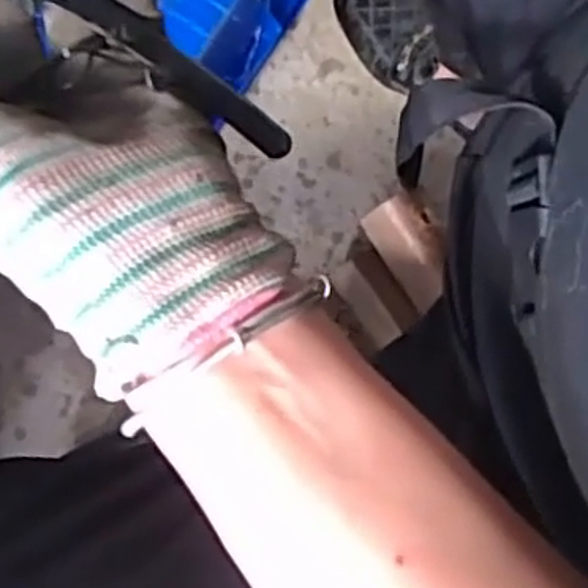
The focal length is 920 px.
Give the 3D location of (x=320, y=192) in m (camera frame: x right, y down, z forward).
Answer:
(0.020, -0.081, 0.728)

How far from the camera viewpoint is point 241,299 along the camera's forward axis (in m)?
0.234

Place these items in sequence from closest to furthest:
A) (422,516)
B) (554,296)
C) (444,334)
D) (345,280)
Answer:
1. (422,516)
2. (554,296)
3. (444,334)
4. (345,280)

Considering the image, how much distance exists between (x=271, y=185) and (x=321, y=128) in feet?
0.203

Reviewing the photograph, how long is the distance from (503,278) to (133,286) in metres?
0.158

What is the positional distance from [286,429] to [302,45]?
553 mm

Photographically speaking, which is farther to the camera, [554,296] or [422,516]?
[554,296]

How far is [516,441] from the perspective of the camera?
325mm

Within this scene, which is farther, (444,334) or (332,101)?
(332,101)

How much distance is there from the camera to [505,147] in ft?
1.137

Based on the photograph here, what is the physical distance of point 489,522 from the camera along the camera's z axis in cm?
25.3

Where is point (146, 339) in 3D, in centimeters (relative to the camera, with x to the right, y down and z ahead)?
(-3.7, 1.1, 23.0)

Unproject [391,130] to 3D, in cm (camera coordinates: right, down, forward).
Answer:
(7.8, -13.2, 73.6)

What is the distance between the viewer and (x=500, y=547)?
9.82 inches

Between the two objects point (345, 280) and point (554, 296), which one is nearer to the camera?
point (554, 296)

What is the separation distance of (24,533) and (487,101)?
8.56 inches

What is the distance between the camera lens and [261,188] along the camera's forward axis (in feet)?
2.385

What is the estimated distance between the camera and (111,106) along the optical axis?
27.1cm

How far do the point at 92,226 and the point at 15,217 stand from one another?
2.0cm

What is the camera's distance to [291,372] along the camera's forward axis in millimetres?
240

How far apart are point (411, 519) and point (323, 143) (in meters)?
0.520

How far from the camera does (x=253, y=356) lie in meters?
0.238

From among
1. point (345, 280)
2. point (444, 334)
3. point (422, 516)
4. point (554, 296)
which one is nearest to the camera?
point (422, 516)
